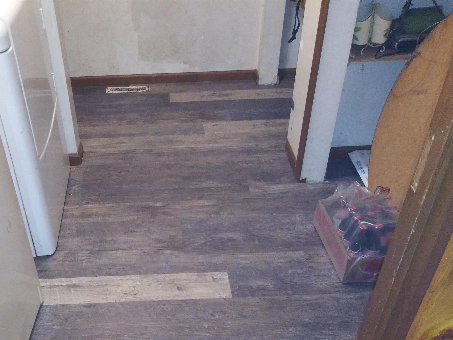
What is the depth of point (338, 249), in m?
1.951
